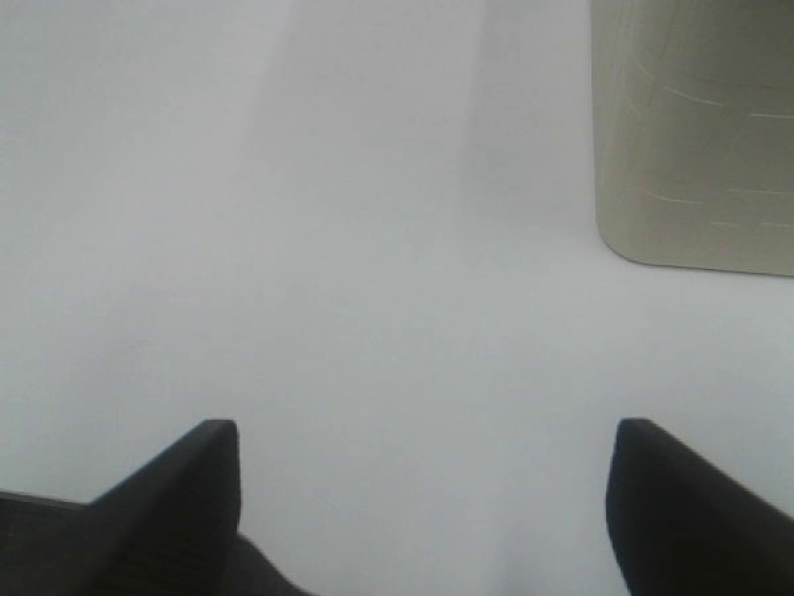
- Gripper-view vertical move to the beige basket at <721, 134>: up
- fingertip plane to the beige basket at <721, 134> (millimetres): 203
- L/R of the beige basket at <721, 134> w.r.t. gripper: right
